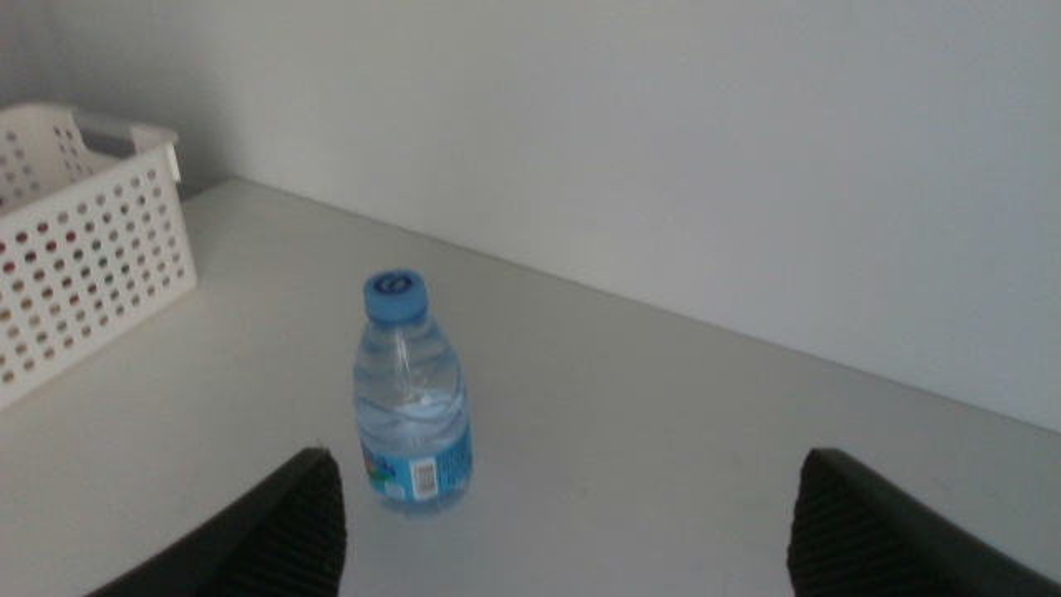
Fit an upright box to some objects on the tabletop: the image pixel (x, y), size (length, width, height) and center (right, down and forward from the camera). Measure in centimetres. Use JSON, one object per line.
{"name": "clear plastic water bottle", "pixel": [410, 393], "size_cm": [5.2, 4.2, 16.8], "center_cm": [-6.4, 7.0, 41.7]}

